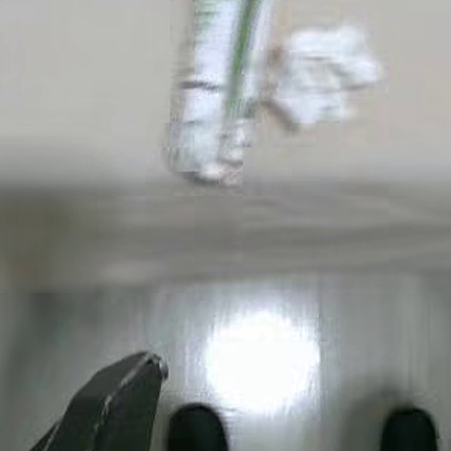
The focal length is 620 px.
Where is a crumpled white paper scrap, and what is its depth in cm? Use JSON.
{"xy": [322, 70], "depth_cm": 27.5}
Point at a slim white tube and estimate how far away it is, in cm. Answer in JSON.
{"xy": [223, 49], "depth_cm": 27.1}
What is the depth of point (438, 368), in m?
0.74
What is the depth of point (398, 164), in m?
0.30
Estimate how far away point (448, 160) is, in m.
0.30
